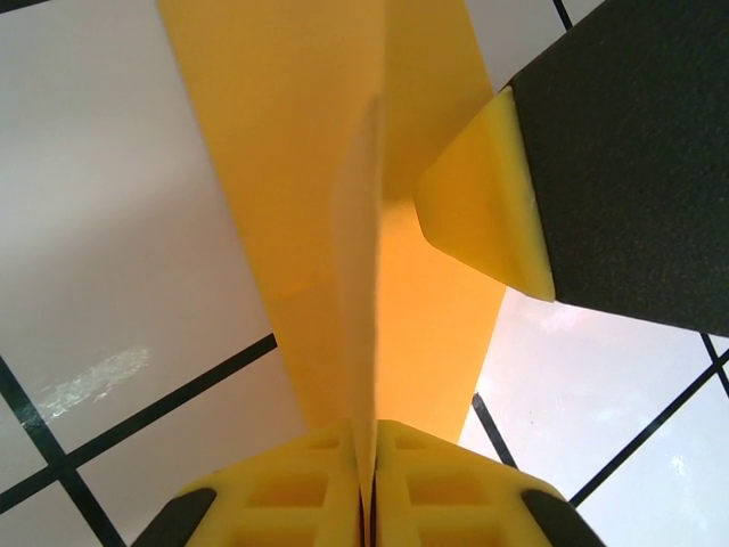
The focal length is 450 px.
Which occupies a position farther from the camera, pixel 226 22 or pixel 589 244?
pixel 226 22

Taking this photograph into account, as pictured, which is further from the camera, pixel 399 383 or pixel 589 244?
pixel 399 383

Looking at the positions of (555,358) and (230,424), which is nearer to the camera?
(230,424)

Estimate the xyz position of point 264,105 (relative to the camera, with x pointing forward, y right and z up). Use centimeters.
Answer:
(12.2, -2.7, 4.6)

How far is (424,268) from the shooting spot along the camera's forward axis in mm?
135

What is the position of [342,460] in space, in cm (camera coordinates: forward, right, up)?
(7.2, -0.3, -3.0)

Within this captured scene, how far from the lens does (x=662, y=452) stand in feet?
0.544

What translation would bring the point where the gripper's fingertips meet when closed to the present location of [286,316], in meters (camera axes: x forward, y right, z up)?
(0.028, -0.022, 0.023)

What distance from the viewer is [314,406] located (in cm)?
12.3

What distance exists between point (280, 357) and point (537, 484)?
0.074m

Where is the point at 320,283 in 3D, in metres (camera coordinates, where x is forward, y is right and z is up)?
(0.125, -0.012, -0.002)

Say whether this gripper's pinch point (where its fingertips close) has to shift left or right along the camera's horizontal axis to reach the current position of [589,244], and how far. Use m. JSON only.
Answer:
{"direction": "right", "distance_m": 0.033}

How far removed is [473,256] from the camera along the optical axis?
0.088 m

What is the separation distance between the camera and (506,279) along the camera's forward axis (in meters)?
0.080

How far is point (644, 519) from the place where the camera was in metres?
0.161

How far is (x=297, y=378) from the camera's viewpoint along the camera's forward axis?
0.400ft

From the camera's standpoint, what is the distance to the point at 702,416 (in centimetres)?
17.4

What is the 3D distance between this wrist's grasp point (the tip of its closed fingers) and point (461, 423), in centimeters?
5.4

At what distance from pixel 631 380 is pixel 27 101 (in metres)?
0.201

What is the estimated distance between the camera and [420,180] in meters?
0.098

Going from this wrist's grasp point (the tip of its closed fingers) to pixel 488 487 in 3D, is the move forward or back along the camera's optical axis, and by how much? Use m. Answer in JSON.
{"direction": "back", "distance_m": 0.028}

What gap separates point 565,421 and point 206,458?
11.5 cm

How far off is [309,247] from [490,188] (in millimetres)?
60

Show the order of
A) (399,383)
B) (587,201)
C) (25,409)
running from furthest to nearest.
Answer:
1. (399,383)
2. (25,409)
3. (587,201)

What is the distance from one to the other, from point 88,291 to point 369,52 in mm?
101

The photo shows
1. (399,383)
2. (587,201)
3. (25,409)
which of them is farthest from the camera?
(399,383)

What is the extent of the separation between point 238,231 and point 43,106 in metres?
0.053
